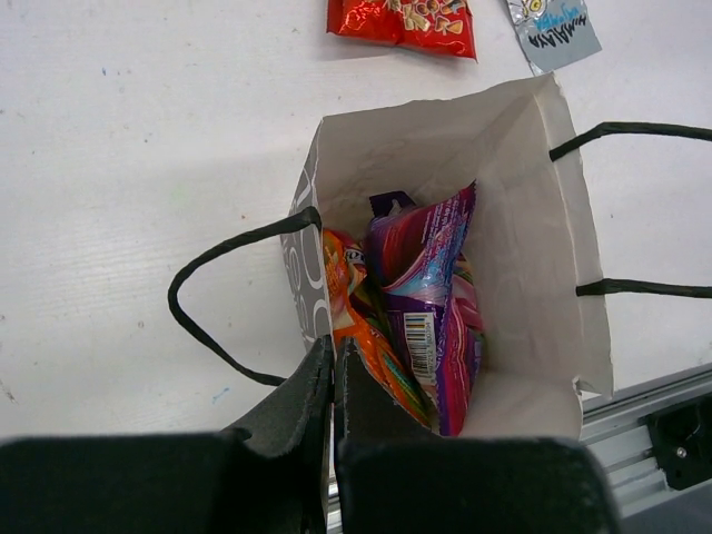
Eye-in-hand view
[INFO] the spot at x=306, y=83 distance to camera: 371 millimetres.
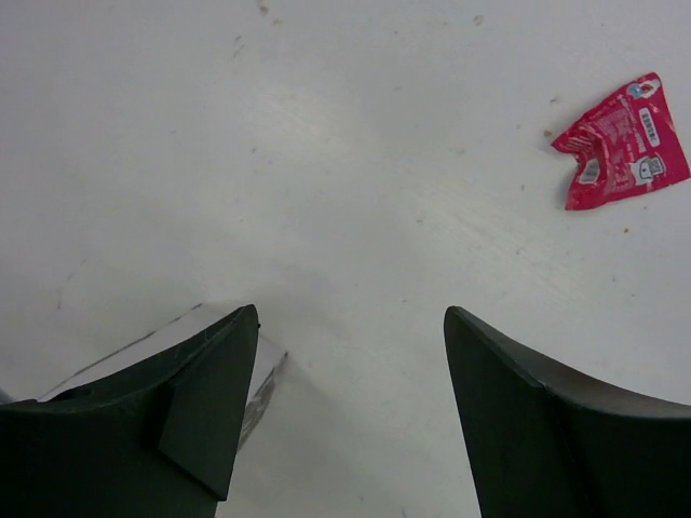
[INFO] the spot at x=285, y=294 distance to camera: 390 millimetres.
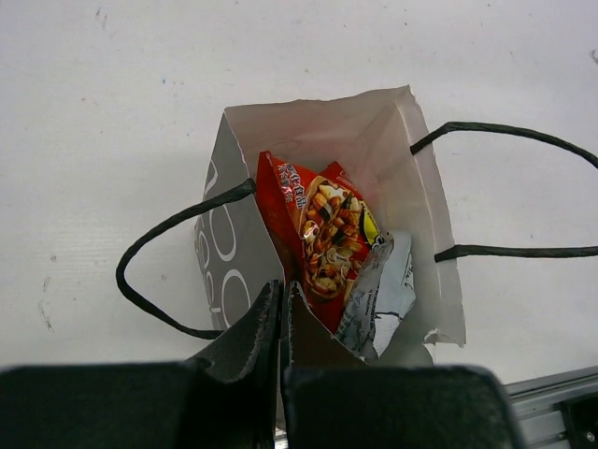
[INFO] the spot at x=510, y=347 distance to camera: 411 millimetres.
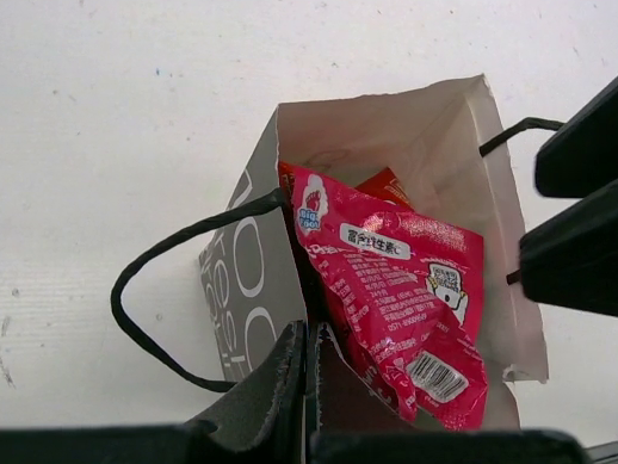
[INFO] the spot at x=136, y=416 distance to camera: 311 millimetres.
